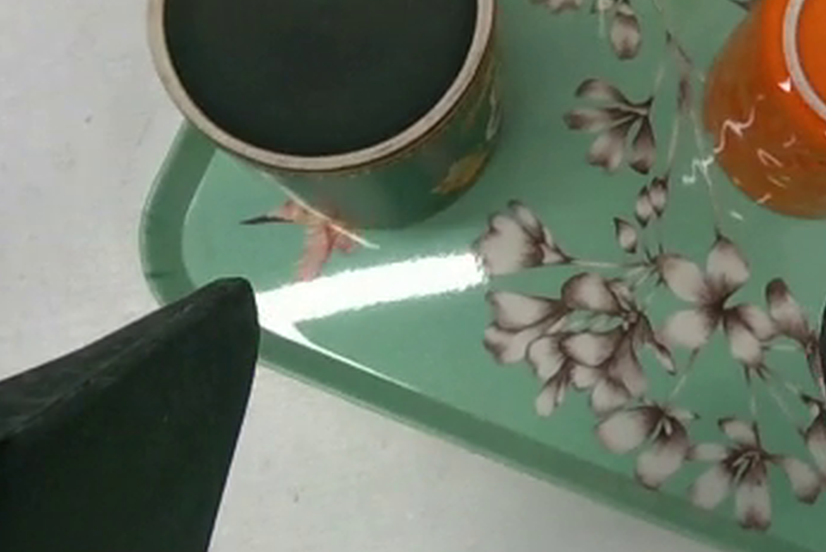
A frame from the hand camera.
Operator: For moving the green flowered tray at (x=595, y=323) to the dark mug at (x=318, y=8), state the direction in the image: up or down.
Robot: up
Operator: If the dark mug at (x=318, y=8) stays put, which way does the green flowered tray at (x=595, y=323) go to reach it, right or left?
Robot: left
